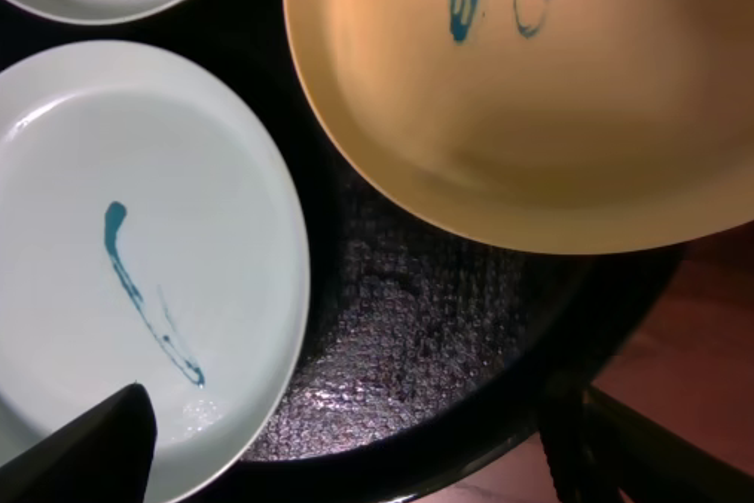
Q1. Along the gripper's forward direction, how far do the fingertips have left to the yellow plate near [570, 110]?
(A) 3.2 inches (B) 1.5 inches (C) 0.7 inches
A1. A

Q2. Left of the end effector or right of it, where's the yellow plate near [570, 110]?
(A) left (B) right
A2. B

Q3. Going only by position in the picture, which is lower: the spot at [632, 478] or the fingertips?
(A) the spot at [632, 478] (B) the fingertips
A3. A

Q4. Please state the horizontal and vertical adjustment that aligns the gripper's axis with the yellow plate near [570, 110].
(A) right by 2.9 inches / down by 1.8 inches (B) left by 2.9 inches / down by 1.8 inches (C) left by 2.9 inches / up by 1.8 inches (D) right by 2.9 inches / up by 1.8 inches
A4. D

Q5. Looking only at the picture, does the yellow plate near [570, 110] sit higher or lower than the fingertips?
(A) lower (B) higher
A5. B

